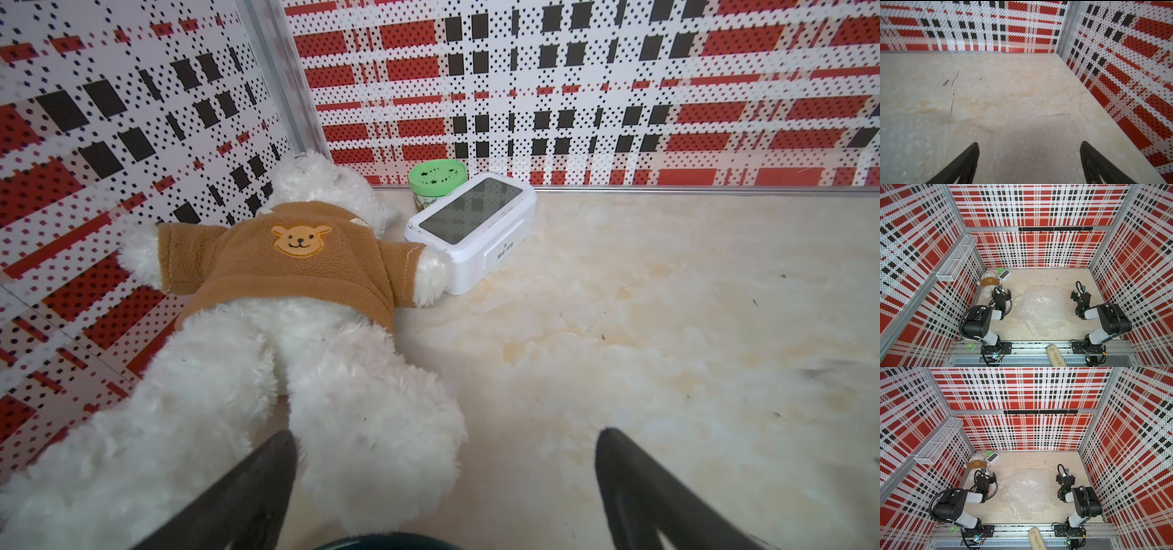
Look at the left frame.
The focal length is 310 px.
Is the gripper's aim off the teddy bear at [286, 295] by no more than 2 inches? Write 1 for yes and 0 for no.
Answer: 0
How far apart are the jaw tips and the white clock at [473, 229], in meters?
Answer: Roughly 0.21 meters.
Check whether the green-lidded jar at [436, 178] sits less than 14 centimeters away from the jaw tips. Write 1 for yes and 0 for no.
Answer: 0
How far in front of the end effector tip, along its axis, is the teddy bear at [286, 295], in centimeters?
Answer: Roughly 10 centimeters.
